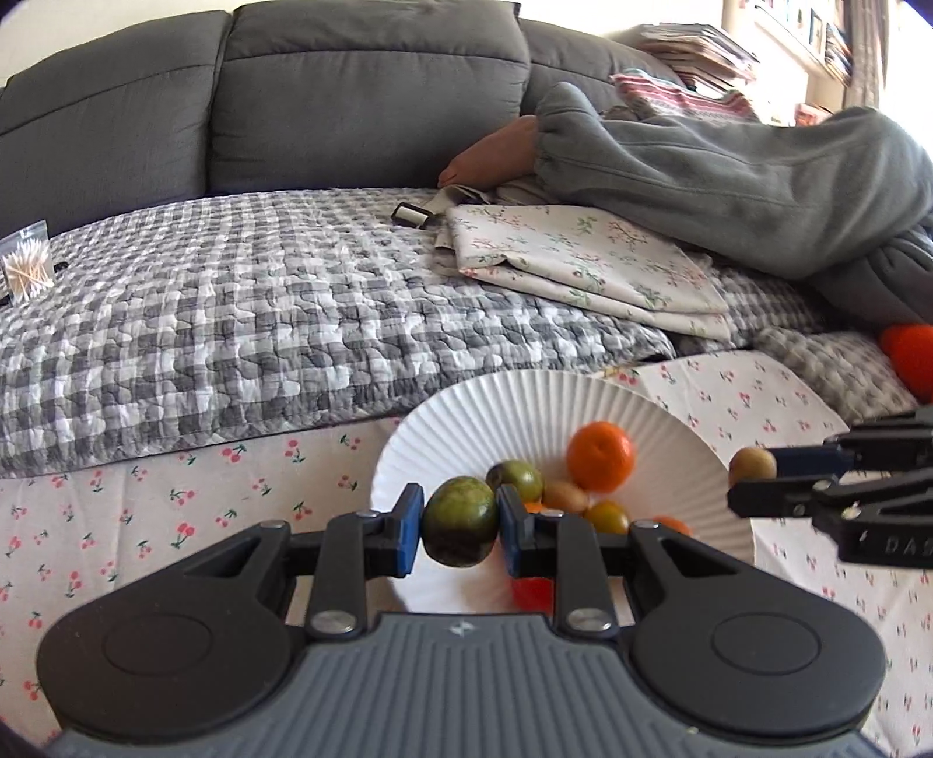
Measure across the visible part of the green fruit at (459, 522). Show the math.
Real size ≈ 2.9 cm
Opposite edges: (459, 476), (459, 567)
Size in the image = 567 - 476 = 91 px
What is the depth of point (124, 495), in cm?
21.9
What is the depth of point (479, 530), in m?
0.125
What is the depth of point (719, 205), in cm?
44.5
